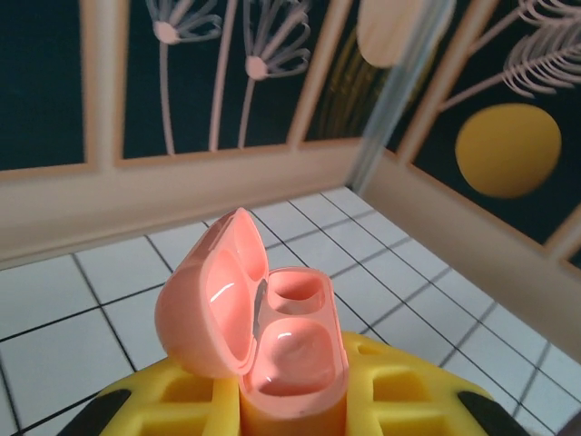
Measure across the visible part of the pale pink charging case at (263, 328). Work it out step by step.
Actual span ≈ 3.9 cm
Edges: (182, 263), (345, 393)
Span in pixels = sqrt((345 - 182)^2 + (393 - 263)^2) = 208 px
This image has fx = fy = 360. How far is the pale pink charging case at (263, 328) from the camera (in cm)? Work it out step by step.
Depth = focal length * actual span / span in pixels = 360 * 3.9 / 208 = 6.8 cm
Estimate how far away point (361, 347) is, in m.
0.080
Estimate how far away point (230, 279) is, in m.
0.082
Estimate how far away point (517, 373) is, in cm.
53.4
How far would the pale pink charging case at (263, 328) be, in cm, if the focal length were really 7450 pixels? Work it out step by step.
Depth = focal length * actual span / span in pixels = 7450 * 3.9 / 208 = 139.7 cm
